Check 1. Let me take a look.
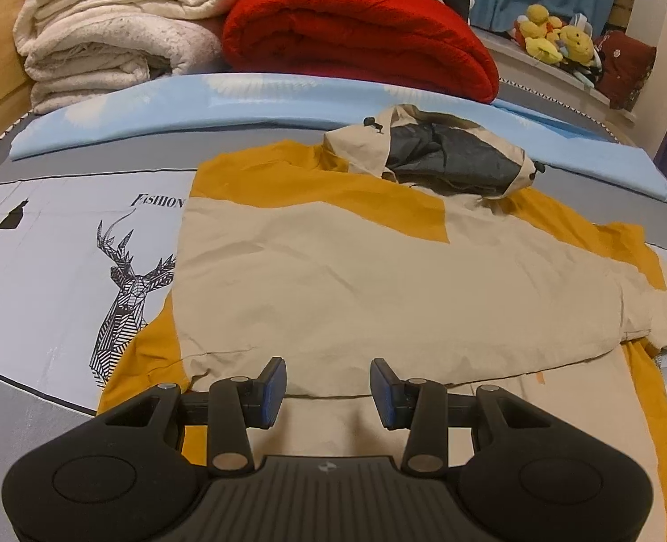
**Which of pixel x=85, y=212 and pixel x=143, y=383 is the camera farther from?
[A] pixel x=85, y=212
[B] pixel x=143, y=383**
A

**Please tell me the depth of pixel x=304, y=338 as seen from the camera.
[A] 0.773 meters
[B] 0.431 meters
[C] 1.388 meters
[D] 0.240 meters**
D

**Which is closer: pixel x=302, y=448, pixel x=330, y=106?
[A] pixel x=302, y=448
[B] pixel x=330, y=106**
A

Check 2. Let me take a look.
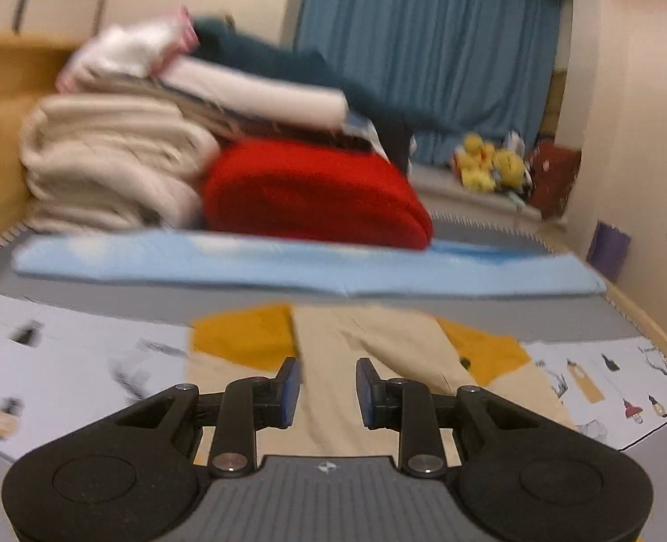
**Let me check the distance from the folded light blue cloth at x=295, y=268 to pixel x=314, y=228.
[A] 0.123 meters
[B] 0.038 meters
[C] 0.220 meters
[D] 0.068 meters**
A

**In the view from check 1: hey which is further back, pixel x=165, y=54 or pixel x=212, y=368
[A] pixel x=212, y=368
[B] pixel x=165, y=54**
B

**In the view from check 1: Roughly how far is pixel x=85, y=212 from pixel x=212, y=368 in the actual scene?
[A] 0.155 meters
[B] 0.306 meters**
B

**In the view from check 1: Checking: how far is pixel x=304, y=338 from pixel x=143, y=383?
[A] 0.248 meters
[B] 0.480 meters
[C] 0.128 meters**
C

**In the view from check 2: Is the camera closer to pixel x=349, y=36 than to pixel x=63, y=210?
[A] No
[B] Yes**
A

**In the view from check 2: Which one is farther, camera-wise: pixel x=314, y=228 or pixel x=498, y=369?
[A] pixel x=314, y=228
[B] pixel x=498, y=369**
A

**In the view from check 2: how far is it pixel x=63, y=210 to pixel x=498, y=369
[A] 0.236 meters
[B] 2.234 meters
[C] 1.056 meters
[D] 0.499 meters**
C

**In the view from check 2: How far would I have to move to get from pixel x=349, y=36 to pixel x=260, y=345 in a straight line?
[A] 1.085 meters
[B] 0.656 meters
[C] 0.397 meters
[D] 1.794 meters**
D

